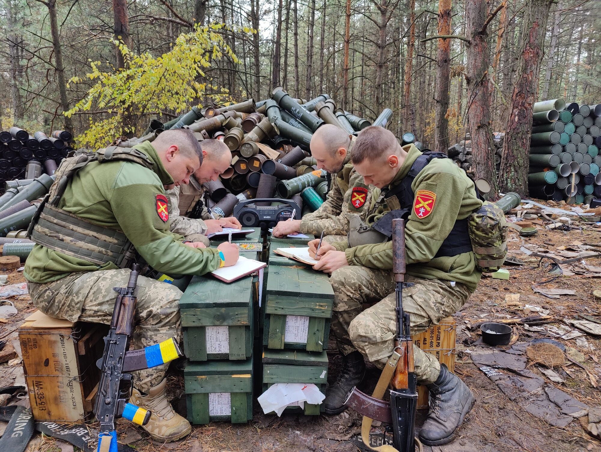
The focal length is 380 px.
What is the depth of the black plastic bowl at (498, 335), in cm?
349.4
